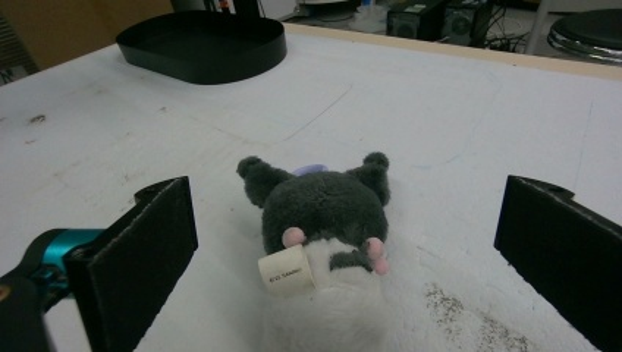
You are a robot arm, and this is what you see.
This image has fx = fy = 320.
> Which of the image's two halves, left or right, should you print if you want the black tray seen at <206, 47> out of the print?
right
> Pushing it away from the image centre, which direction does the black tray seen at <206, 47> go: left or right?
left
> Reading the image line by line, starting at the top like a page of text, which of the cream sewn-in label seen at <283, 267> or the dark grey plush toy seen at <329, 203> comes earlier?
the dark grey plush toy
